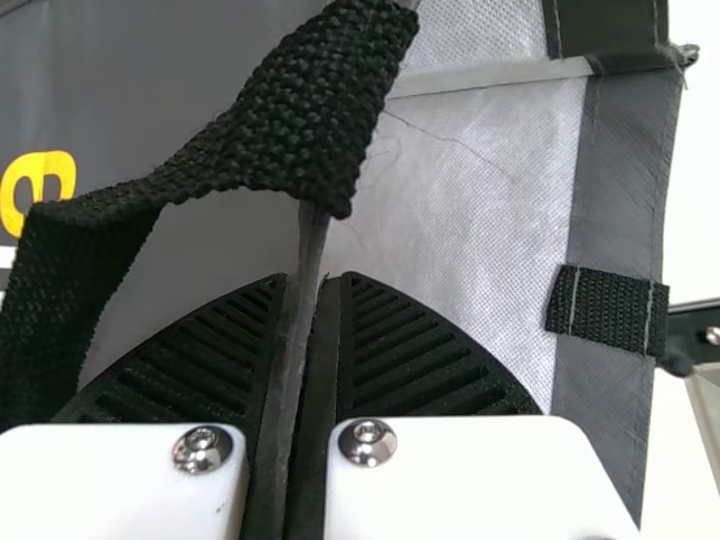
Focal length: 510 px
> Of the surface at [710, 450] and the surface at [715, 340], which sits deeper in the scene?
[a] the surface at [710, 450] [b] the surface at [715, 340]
[a]
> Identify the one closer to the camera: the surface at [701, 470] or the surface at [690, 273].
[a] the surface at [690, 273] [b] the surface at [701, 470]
[a]
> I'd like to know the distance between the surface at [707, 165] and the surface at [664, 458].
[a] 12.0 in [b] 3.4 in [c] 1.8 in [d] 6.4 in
[a]
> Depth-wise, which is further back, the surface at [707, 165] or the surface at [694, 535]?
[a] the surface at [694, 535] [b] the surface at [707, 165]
[a]
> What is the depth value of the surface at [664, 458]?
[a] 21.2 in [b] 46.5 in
[a]
